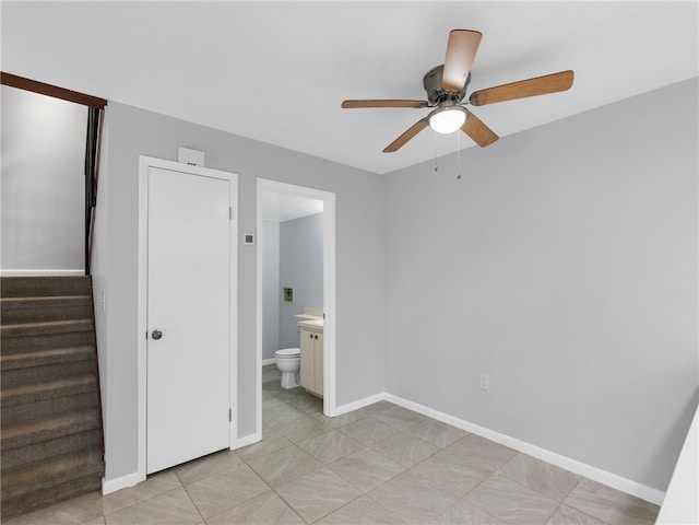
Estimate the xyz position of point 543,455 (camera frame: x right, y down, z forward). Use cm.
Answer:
(143, 142, 260)

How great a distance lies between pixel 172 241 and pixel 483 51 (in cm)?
225

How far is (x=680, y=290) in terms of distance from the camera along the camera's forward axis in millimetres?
2072

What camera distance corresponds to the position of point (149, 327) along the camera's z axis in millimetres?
2393

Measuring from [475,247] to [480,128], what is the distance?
1.33m

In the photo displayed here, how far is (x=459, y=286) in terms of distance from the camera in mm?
3207

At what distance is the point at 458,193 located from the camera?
3236 mm

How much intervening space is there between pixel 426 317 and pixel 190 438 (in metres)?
2.25

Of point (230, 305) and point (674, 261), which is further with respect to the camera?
point (230, 305)

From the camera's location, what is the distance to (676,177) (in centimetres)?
211

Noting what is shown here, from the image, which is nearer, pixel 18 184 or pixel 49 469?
pixel 49 469

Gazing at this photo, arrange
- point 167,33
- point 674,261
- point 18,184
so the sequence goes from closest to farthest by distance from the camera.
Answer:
point 167,33 → point 674,261 → point 18,184

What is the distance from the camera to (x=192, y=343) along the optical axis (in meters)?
2.57

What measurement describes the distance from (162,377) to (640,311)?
3.17 metres

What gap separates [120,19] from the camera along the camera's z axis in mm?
1561

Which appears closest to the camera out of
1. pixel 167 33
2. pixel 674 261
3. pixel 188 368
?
pixel 167 33

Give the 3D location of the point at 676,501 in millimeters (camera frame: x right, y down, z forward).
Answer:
(896, 654, 965)

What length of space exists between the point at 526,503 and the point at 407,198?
2.68 m

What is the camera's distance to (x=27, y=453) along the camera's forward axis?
2.19 m

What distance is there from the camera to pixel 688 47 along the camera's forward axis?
178 centimetres

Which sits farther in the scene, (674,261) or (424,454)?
(424,454)

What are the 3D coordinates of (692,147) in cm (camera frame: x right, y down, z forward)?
(201, -67, 206)

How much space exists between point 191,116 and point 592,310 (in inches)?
122
